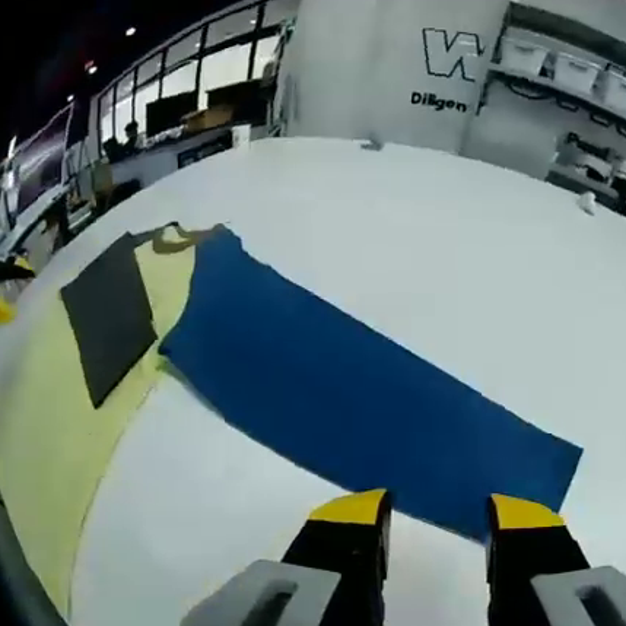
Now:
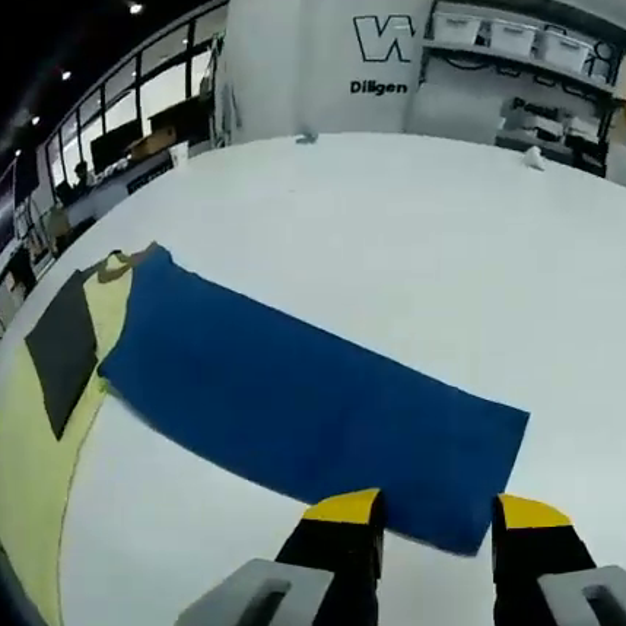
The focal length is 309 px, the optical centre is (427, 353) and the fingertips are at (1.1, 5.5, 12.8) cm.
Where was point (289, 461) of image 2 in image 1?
[351, 458]
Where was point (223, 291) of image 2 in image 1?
[293, 286]
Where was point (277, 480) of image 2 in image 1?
[339, 473]
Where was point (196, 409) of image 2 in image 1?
[262, 398]
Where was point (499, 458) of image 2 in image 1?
[551, 484]
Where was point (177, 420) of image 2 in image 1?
[238, 407]
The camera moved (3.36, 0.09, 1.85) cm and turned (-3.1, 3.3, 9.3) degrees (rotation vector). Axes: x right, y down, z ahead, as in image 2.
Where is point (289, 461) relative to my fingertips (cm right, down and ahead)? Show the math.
Same point in image 1: (351, 458)
Lens distortion: too large to triangulate
Depth by eye ≈ 14.8 cm
Right of the camera ≈ -7.4 cm
Down from the camera ≈ 5.8 cm
From the fingertips = (right, down, depth) − fingertips = (-7.4, 5.8, 14.8) − (1.1, 5.5, 12.8) = (-8.5, 0.3, 2.0) cm
If I closed now, would that point be between the fingertips? no
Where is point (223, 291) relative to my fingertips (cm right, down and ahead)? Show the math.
Same point in image 1: (293, 286)
Lens distortion: too large to triangulate
Depth by eye ≈ 23.2 cm
Right of the camera ≈ -18.4 cm
Down from the camera ≈ -5.7 cm
From the fingertips = (right, down, depth) − fingertips = (-18.4, -5.7, 23.2) − (1.1, 5.5, 12.8) = (-19.5, -11.2, 10.4) cm
If I closed now, would that point be between the fingertips? no
